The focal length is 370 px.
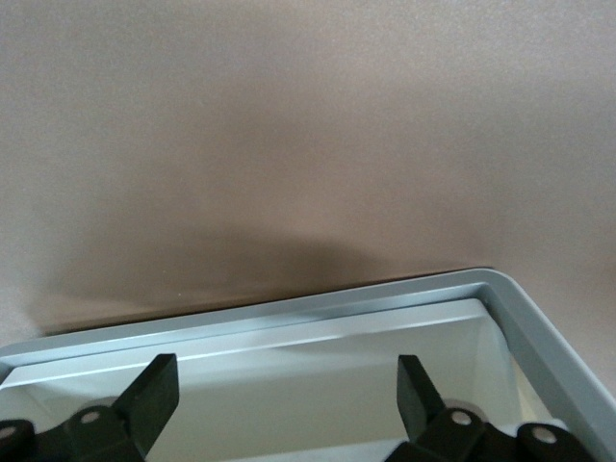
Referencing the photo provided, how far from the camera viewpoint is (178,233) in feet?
0.59

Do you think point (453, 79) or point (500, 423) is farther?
point (500, 423)

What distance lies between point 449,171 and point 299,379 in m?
0.13

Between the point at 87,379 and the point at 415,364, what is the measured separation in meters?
0.16

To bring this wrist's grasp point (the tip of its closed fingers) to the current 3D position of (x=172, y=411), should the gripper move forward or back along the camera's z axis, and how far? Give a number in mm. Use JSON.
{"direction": "back", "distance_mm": 18}

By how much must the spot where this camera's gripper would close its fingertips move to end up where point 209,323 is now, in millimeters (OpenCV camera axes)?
(-41, -17, 25)

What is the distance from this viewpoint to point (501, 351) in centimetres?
16.9

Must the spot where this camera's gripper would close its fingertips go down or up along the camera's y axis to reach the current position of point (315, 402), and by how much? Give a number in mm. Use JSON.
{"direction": "down", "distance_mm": 30}

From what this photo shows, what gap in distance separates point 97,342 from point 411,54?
0.664ft

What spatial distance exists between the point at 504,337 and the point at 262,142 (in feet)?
0.45

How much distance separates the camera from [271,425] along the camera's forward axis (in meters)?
0.21

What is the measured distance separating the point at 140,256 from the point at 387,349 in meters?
0.13

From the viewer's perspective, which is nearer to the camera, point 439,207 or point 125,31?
point 125,31

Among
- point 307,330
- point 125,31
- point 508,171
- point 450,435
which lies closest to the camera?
point 450,435

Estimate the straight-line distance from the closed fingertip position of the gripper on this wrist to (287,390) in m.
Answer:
0.04

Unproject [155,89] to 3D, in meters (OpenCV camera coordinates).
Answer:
(-0.061, -0.057, 0.144)

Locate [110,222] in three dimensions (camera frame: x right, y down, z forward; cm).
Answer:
(-9.5, -0.6, 17.6)

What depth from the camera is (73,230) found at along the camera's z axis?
179 mm

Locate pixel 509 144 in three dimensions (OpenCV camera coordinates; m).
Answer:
(0.083, -0.038, 0.155)

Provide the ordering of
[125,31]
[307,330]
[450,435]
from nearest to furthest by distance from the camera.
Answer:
[450,435]
[125,31]
[307,330]

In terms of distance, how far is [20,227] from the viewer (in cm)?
17.8

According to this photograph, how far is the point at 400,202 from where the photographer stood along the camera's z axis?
16.9 centimetres

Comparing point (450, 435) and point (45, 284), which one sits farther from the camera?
point (45, 284)

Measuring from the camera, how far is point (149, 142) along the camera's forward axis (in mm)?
156

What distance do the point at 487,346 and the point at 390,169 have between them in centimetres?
9.7

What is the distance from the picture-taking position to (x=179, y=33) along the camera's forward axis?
0.439 ft

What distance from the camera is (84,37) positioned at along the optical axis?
135 millimetres
